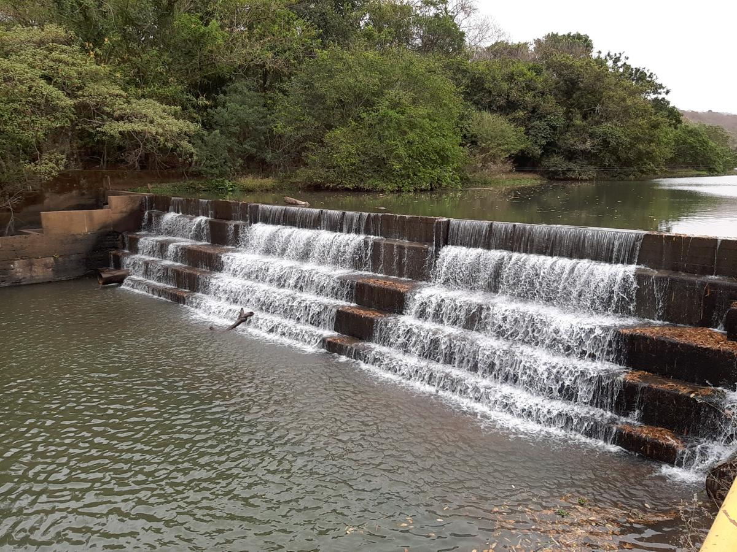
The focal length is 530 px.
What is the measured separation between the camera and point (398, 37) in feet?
112

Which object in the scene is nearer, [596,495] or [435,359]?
[596,495]

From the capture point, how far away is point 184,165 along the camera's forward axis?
2347cm

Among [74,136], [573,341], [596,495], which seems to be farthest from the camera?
[74,136]

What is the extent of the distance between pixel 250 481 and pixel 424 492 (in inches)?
72.4

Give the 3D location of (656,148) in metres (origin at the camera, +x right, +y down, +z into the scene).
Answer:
(16.78, -7.42, 30.89)

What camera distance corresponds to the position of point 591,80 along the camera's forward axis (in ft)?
98.9

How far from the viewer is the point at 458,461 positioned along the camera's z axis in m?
5.98

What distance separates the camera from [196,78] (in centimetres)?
2334

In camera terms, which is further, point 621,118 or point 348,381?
point 621,118

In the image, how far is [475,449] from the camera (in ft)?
20.4

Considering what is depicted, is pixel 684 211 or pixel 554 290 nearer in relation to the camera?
pixel 554 290

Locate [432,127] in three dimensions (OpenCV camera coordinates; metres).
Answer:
(2.61, -6.03, 21.56)

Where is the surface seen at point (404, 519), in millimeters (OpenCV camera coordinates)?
(342, 2321, 5059)

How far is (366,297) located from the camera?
10.3 metres

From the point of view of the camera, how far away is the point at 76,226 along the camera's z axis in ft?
50.8

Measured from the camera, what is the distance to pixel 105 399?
7516 millimetres

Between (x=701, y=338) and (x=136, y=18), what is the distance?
22.1 metres

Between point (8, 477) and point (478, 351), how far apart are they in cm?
617

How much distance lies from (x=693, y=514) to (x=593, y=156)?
28.8m

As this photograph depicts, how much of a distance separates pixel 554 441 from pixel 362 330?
4042mm

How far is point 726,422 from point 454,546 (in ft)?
11.5

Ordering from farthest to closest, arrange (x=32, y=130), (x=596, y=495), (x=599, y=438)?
(x=32, y=130) → (x=599, y=438) → (x=596, y=495)
